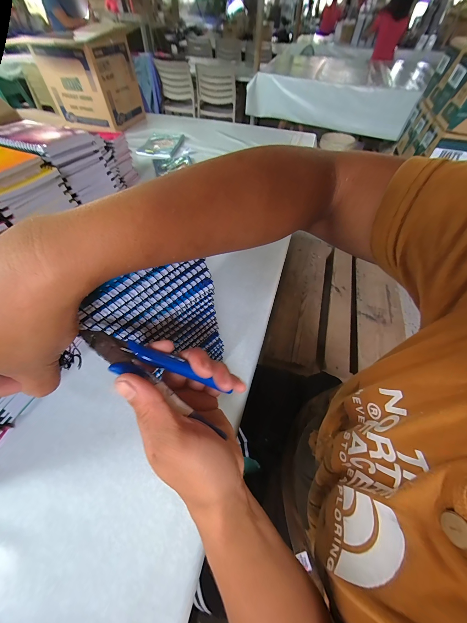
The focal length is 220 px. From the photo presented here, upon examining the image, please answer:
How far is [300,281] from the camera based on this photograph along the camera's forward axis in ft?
4.504

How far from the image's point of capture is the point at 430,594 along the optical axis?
139 millimetres

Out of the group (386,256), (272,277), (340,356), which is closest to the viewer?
(386,256)

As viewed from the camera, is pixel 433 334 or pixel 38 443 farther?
pixel 38 443

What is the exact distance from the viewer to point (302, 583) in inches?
7.46

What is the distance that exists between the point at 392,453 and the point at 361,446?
0.085 feet

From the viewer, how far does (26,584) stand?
257 millimetres

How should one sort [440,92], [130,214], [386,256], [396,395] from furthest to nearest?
1. [440,92]
2. [396,395]
3. [386,256]
4. [130,214]

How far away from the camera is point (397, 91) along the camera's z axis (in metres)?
1.849

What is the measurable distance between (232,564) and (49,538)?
0.286 metres

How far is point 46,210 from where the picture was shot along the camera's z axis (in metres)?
0.313

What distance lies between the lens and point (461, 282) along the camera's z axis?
6.29 inches

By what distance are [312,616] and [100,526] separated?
10.09 inches

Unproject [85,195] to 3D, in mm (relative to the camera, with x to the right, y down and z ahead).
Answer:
(-240, -188, 361)

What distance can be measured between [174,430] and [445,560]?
0.616ft

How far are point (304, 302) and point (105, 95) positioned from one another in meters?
1.357

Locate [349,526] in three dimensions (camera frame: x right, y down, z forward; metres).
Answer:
(0.105, 0.196, 0.203)

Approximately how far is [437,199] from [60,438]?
1.706 ft

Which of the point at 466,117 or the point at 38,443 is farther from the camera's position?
the point at 466,117

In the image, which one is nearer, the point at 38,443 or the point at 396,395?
the point at 396,395

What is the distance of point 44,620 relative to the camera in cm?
24.5

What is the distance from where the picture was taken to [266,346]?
1.128 m

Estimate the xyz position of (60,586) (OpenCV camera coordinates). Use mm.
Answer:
(-200, 317, 257)
